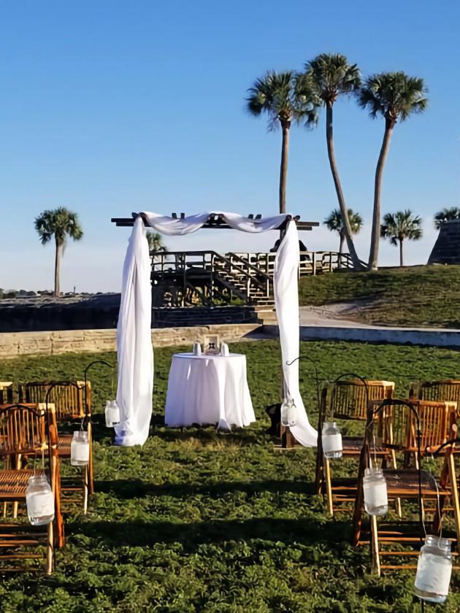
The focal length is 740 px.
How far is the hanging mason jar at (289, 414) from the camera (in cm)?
671.1
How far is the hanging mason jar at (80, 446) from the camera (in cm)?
478.5
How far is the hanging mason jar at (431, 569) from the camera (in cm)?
256.1
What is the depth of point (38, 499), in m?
3.389
